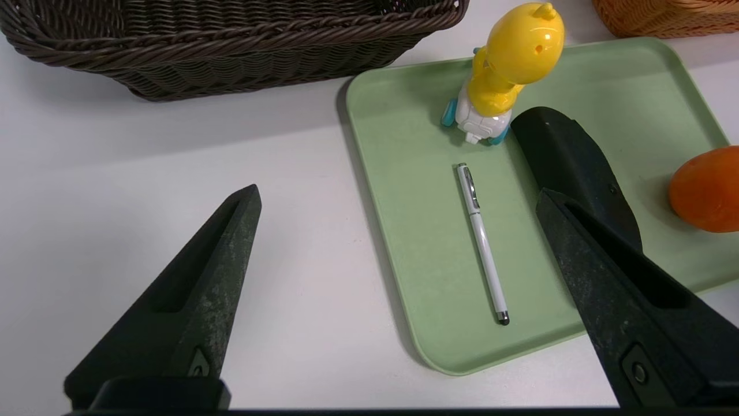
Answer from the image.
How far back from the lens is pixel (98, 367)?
Close to 6.2 centimeters.
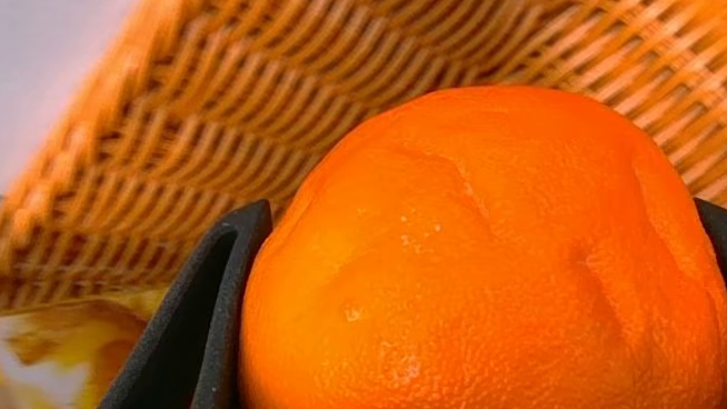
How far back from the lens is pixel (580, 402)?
Close to 7.5 centimeters.
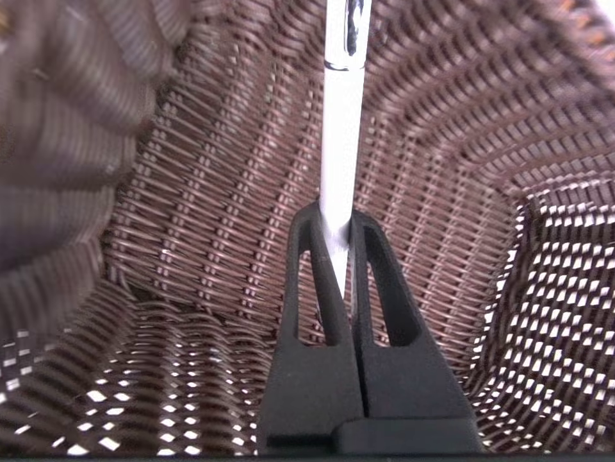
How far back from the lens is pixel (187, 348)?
Close to 15.7 centimeters.
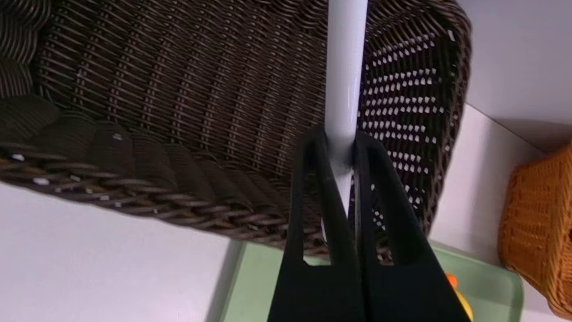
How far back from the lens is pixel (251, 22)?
Close to 31.3 centimeters.
